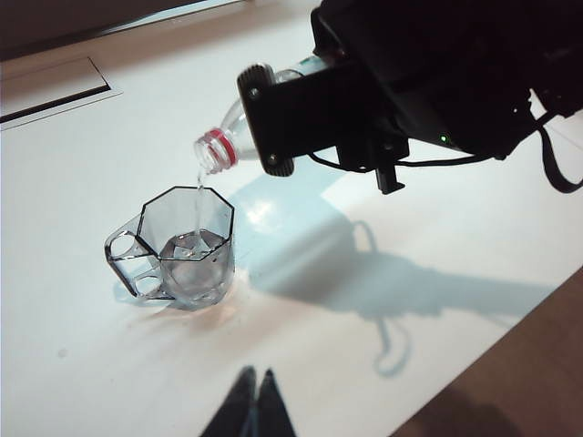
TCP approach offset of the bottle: 233 mm.
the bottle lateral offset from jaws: Left 48 mm.
